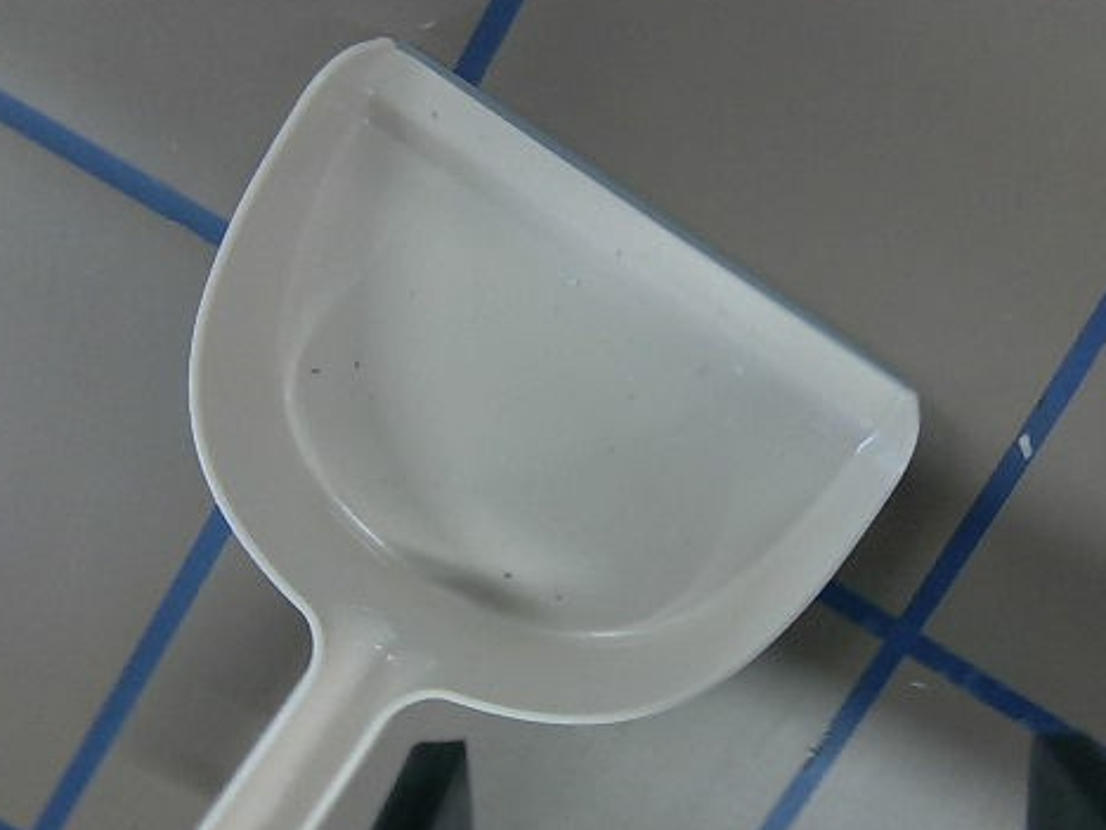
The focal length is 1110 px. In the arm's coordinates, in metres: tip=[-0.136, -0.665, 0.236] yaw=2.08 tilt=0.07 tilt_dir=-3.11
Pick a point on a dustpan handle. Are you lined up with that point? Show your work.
Dustpan handle: pixel (355, 684)
Where the gripper would land: (698, 501)
Gap right in the image ≈ -0.112 m
Gap up in the image ≈ -0.052 m
Image right, in the arm's axes = (cos(yaw), sin(yaw)) = (cos(2.08), sin(2.08)) = (-0.487, 0.873)
Image up, in the arm's axes = (-sin(yaw), cos(yaw)) = (-0.873, -0.487)
Move = gap right · image right + gap up · image up = -0.112 · (-0.487, 0.873) + (-0.052) · (-0.873, -0.487) = (0.100, -0.072) m
New position = tip + move = (-0.136, -0.665) + (0.100, -0.072) = (-0.036, -0.737) m
Length of the move = √(0.100² + (-0.072)²) = 0.123 m
Lined up (within 0.02 m)? 0.123 ≥ 0.02, so no
